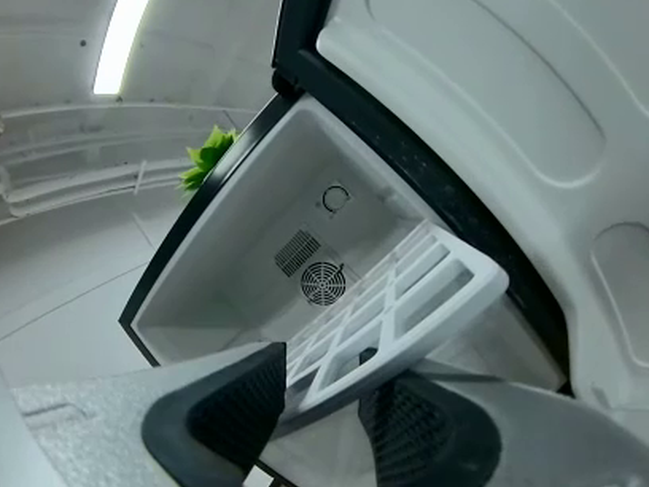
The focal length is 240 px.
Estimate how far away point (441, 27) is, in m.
0.09
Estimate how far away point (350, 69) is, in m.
0.12
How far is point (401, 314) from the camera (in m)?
0.10
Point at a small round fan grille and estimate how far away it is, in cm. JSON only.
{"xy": [323, 285], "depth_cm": 43.0}
